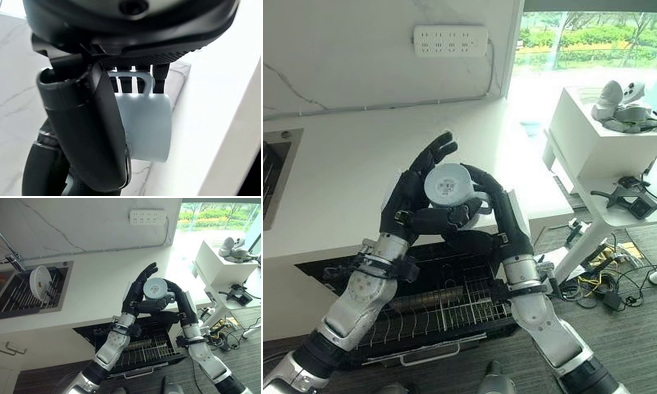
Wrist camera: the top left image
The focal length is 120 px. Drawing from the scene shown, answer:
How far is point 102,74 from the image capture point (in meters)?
0.063

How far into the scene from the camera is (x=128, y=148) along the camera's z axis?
0.119 metres

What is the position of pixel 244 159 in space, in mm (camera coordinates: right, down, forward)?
(142, 71, 151)

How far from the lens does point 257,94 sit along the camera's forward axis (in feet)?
0.507

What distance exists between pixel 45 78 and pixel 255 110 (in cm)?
21.9

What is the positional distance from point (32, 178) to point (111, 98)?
0.104 meters

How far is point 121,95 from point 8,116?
26.17 inches

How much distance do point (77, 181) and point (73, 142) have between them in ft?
0.303

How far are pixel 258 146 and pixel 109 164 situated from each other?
0.176m

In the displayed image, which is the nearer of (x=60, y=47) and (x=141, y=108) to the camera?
(x=60, y=47)

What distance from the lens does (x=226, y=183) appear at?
0.162 metres

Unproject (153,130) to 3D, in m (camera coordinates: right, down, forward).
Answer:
(0.025, 0.031, 0.131)

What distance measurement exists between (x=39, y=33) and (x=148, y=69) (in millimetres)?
97

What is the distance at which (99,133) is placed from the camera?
0.063 m

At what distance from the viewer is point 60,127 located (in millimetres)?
61

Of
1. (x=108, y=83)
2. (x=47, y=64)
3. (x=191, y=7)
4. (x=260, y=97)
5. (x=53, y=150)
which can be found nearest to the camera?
(x=191, y=7)

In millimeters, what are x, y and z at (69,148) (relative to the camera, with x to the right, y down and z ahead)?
(-32, 25, 66)

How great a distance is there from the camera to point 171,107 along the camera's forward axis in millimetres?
136

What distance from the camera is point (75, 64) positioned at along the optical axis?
5.3cm

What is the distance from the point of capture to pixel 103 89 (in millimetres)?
63

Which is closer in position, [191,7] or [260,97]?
[191,7]

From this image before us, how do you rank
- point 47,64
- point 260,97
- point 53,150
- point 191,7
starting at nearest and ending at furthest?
point 191,7
point 53,150
point 260,97
point 47,64
